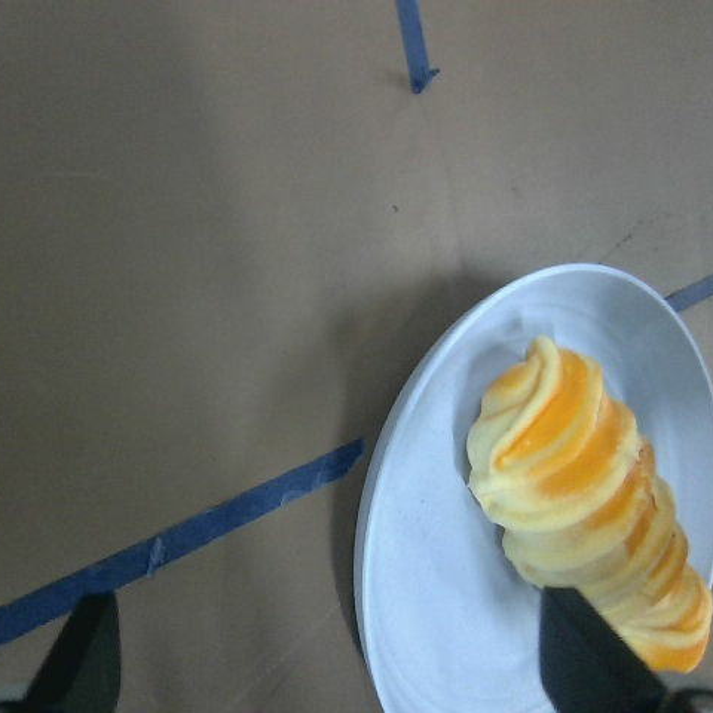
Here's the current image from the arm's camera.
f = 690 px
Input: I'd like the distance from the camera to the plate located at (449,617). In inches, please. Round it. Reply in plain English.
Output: Approximately 10 inches.
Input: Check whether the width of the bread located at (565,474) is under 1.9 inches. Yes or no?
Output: no
